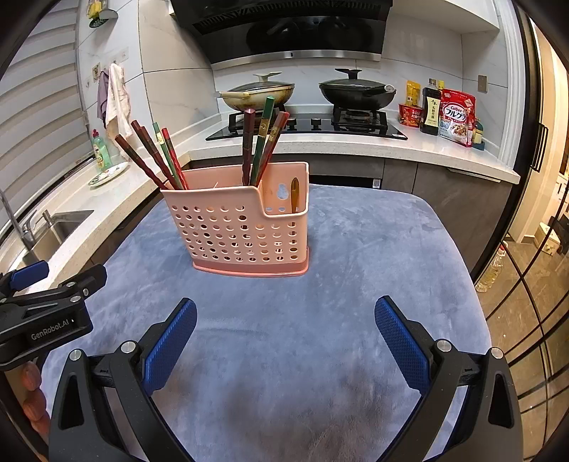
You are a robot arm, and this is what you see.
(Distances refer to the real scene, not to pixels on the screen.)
> How much is the distance from point [226, 134] to point [407, 148]? A rough figure will do.
66 cm
> Say the depth of point [367, 119]. A rough figure will do.
77 cm
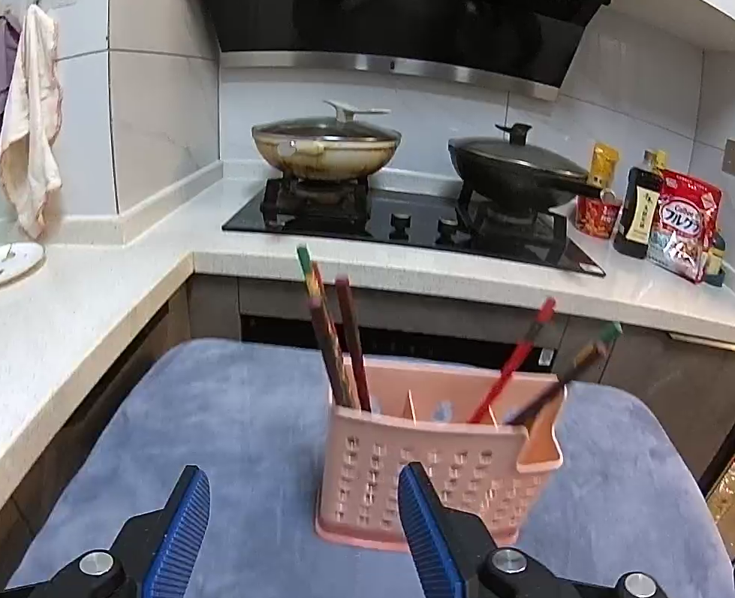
> How much is the distance from point [545, 182] to point [188, 257]? A rough figure will do.
68 cm
> Say the depth of point [545, 182]. A rough figure will do.
84 cm
